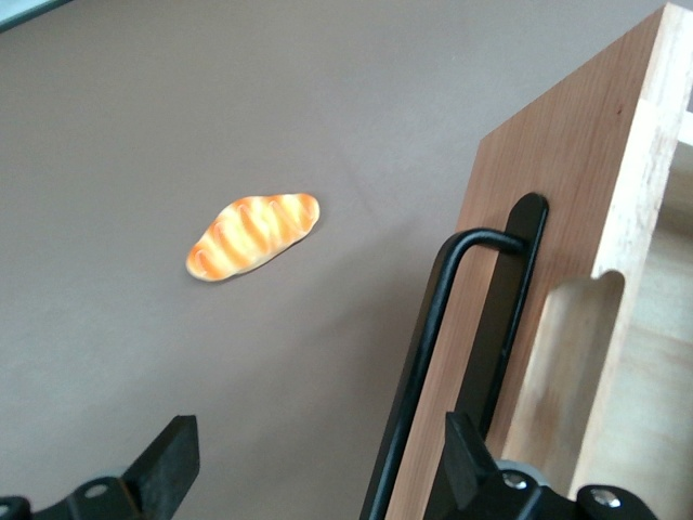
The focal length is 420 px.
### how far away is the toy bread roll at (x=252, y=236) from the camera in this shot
about 382 mm

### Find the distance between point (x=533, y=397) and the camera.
about 150 mm

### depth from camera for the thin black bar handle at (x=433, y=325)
about 168 mm

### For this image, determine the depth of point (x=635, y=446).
about 239 mm

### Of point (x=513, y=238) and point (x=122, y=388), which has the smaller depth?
point (x=513, y=238)

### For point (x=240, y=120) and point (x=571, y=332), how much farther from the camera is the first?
about 264 mm

